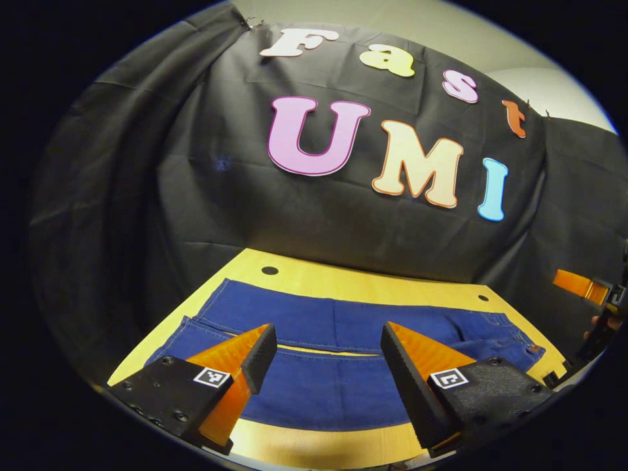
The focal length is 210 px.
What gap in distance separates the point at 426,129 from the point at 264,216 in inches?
25.04

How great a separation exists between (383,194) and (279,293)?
0.447 metres

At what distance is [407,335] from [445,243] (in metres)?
0.664

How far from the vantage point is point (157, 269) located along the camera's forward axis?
0.671 metres

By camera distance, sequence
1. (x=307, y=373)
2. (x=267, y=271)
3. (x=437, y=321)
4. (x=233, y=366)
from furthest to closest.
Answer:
(x=267, y=271) → (x=437, y=321) → (x=307, y=373) → (x=233, y=366)

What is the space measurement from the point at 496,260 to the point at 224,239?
3.521ft

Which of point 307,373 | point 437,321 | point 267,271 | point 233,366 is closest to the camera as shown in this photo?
point 233,366

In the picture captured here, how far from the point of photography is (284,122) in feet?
1.844

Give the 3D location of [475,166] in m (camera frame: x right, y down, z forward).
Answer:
(0.578, -0.292, 0.551)

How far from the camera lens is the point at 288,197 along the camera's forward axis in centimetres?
64.4

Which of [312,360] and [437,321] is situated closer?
[312,360]

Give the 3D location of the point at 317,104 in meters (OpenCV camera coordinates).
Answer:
(0.000, -0.467, 0.536)

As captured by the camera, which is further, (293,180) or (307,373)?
(293,180)

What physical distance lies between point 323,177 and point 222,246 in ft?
1.444

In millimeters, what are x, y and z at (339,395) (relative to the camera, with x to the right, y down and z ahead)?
(28, 251, 207)

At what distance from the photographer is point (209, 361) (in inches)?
3.14

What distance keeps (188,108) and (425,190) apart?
0.912 metres

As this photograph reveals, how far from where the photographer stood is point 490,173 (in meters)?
0.545

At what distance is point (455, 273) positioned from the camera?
0.653 meters

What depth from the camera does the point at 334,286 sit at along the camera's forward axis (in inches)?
21.79

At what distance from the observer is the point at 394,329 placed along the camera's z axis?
0.121m

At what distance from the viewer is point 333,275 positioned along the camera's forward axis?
2.034 ft
